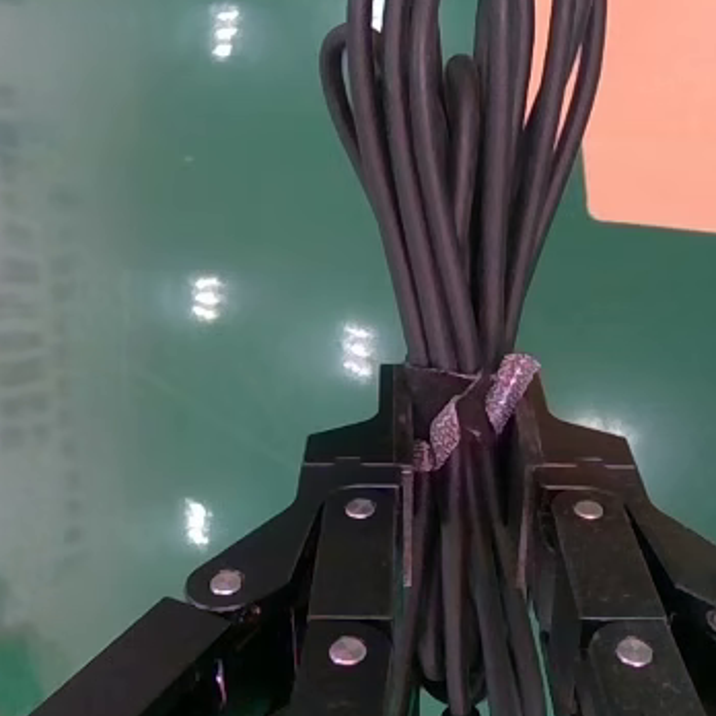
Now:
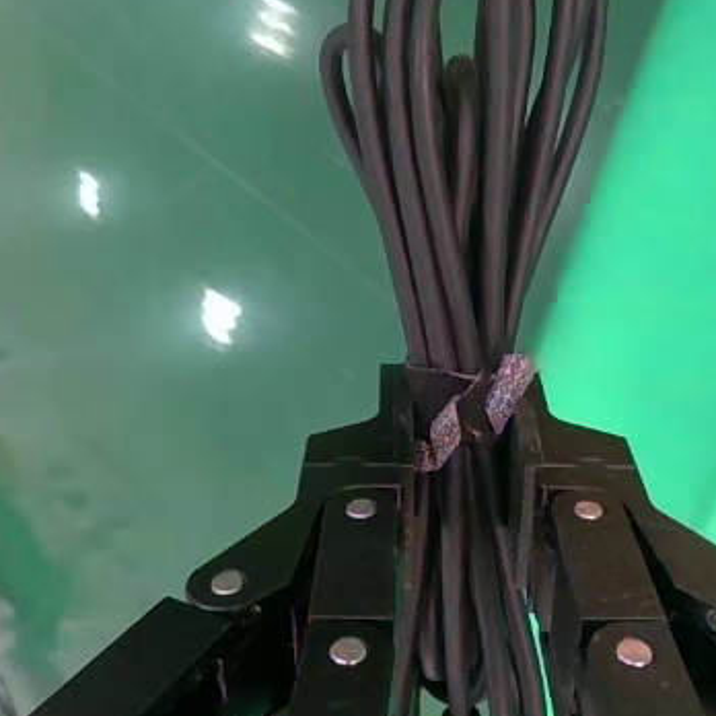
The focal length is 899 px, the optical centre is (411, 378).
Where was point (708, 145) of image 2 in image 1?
out of view
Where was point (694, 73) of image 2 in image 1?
out of view
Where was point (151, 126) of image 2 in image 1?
hidden
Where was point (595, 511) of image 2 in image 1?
on the gripper
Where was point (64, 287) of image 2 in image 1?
hidden
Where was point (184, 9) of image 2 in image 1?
hidden
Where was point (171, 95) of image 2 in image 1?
hidden
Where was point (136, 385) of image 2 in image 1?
out of view
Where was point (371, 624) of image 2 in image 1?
on the gripper
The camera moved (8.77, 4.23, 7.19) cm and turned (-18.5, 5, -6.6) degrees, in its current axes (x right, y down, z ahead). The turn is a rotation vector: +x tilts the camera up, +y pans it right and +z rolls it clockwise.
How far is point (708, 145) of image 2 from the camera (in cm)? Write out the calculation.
Same point in image 1: out of view, so can't triangulate
Estimated depth ≈ 36.9 cm
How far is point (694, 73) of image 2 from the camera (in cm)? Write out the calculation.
Same point in image 1: out of view, so can't triangulate
Estimated depth ≈ 36.5 cm
